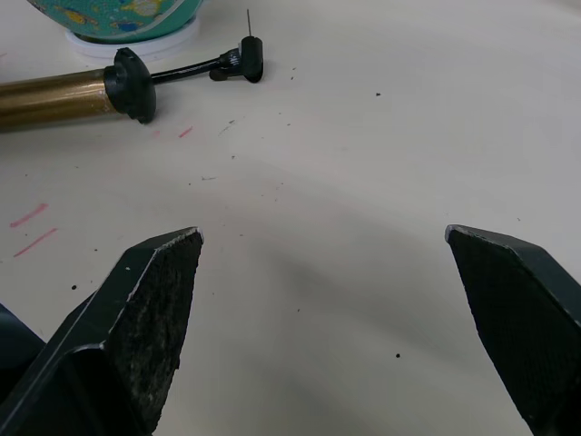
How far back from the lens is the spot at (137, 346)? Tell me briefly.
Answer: 6 cm.
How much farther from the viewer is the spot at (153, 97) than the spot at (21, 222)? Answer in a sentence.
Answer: It's 5 cm farther away.
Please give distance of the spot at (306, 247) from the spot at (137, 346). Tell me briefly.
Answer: Estimated: 11 cm.
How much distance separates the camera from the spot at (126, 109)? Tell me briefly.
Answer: Close to 23 cm.
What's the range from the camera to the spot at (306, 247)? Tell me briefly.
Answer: Somewhere near 17 cm.
